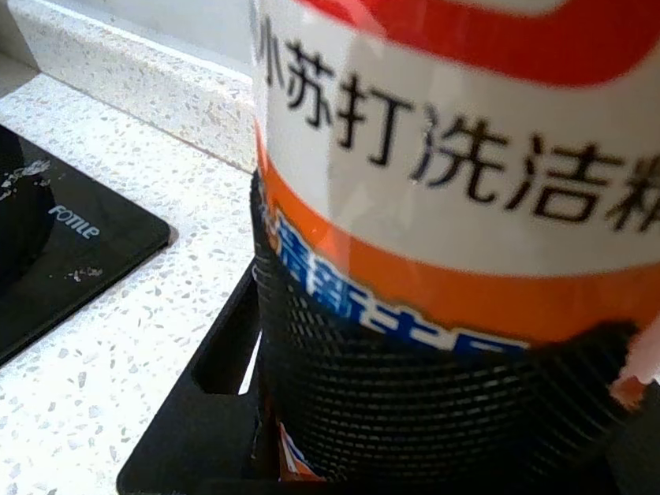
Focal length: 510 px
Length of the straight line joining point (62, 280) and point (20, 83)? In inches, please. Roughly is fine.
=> Around 8in.
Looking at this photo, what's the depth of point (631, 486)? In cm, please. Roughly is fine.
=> Around 7cm.
